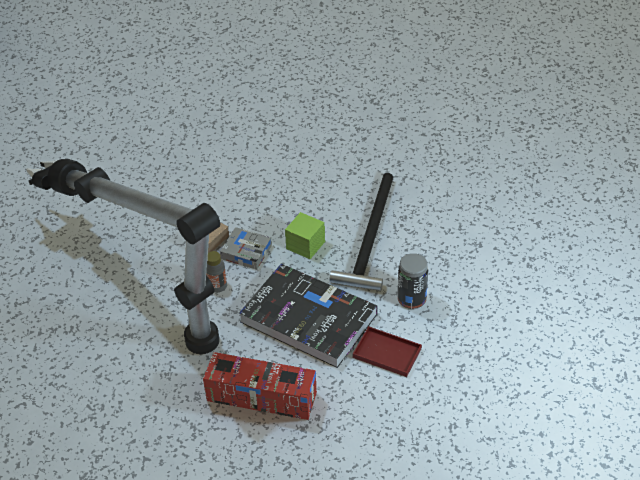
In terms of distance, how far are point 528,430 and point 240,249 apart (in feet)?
2.386

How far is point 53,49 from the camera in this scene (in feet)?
9.901

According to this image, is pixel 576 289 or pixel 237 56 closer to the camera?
pixel 576 289

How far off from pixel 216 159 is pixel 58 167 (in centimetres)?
44.0

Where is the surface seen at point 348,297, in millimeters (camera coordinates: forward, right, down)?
(2348, 59, 118)

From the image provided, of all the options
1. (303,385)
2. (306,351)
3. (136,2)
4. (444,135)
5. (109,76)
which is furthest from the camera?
(136,2)

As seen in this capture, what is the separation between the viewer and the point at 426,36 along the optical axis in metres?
3.012

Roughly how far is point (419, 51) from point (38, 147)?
3.279ft

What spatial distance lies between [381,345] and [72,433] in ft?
2.058

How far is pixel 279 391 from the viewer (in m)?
2.135

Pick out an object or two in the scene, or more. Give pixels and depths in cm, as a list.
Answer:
- jar (412, 281): 229.3 cm

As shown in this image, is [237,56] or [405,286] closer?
[405,286]

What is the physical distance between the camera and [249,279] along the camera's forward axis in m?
2.431

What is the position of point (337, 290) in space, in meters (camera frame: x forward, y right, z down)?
(2.362, 0.036, 0.105)

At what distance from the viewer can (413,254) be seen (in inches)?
91.07

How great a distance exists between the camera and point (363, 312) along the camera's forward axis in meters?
2.319

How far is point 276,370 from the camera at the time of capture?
216.9 cm

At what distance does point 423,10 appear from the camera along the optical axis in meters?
3.094
